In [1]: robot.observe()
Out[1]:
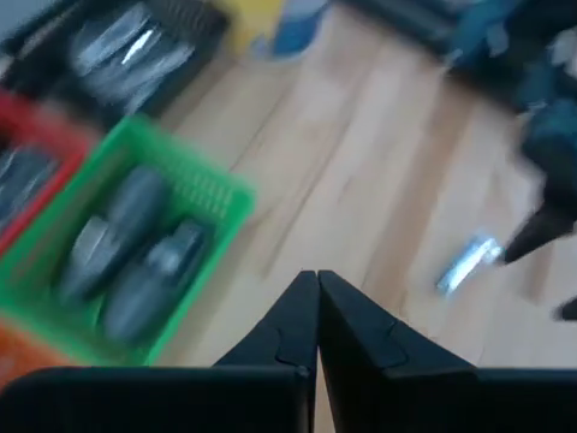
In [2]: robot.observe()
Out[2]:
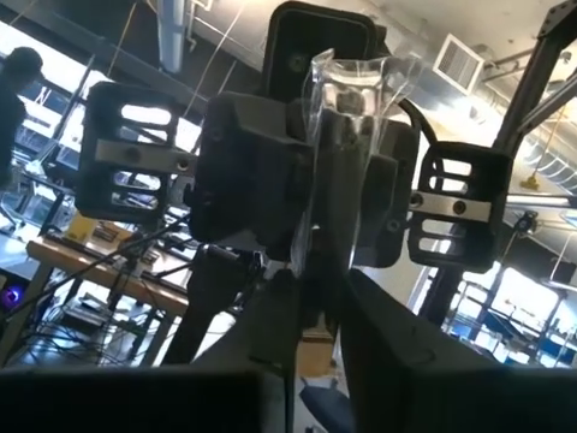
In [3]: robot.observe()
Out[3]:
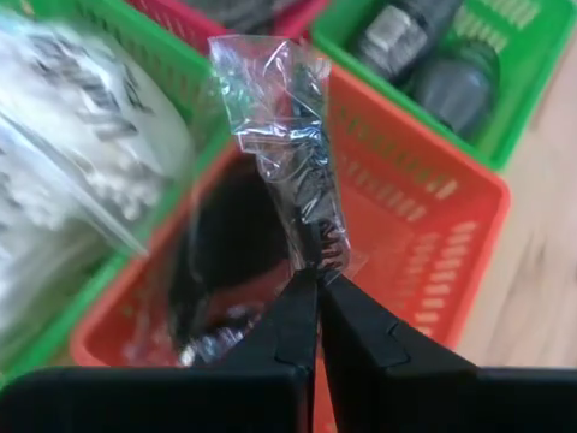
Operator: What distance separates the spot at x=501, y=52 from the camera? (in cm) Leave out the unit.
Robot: 26.4
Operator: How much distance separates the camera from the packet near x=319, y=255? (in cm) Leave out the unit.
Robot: 10.9
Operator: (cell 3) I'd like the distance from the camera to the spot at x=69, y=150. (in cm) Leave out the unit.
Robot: 12.1
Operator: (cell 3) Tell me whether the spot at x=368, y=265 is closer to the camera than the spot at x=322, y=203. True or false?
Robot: false
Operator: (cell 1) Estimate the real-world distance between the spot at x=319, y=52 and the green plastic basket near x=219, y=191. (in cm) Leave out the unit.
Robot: 20.8
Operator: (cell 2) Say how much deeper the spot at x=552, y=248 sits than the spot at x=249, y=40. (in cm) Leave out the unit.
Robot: 75.6
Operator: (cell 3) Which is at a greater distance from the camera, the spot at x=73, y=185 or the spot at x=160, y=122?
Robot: spot at x=160, y=122
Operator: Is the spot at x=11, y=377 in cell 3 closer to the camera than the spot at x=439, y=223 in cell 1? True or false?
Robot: true
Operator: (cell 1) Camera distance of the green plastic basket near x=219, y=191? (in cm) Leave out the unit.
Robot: 29.6
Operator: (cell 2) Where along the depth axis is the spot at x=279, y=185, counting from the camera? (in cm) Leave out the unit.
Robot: 10.7
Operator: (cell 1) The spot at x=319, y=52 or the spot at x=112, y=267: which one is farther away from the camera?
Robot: spot at x=319, y=52
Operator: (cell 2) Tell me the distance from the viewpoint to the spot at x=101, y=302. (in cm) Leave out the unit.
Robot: 281.7
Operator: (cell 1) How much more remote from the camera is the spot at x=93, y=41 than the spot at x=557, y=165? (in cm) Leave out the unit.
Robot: 13.3
